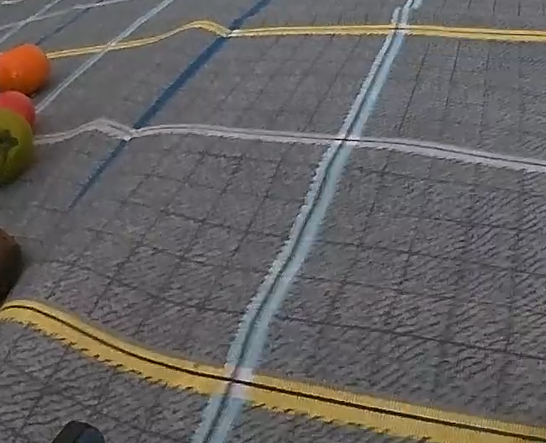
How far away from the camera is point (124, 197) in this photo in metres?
0.205

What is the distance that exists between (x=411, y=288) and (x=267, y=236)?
0.052 meters

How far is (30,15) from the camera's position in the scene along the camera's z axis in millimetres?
511

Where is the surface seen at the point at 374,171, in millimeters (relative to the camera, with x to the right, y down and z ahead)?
(37, -18, 185)

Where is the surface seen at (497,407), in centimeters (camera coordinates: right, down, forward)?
(5.4, 4.5, 11.2)

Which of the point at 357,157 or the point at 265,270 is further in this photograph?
the point at 357,157

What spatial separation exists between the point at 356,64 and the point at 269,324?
0.157 meters

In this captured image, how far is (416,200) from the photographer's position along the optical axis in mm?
170

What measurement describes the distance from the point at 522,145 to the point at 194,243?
128 millimetres

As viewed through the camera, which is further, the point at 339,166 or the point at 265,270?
the point at 339,166

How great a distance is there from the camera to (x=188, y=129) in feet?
0.763

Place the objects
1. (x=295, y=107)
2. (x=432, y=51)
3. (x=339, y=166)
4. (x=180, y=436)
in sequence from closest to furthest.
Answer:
(x=180, y=436) < (x=339, y=166) < (x=295, y=107) < (x=432, y=51)

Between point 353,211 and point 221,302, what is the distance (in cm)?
5.3

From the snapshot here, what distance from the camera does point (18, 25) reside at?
48.9 centimetres

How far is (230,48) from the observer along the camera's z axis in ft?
0.964

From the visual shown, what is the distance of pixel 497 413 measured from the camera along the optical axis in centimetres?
11.0

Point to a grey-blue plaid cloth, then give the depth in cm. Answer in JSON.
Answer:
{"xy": [406, 254], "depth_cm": 15.4}

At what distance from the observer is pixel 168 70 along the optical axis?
286 millimetres
